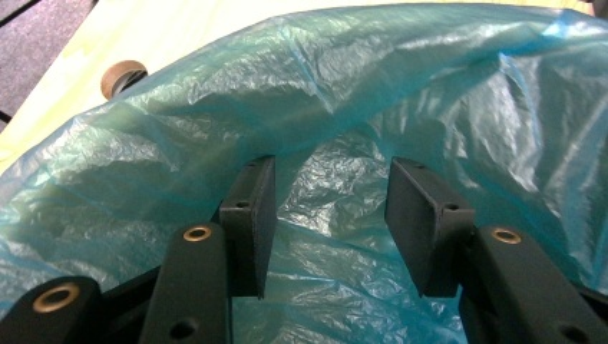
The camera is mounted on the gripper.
Given the surface at x=187, y=331 and the surface at x=430, y=275, return the one closer to the camera.
the surface at x=187, y=331
Given the surface at x=204, y=240 and the surface at x=38, y=134, return the one closer to the camera.
the surface at x=204, y=240
Given the surface at x=38, y=40 and the surface at x=112, y=314, return the one closer to the camera.
the surface at x=112, y=314
How distant is the surface at x=75, y=91 from the surface at x=112, y=314?
~33.9 centimeters
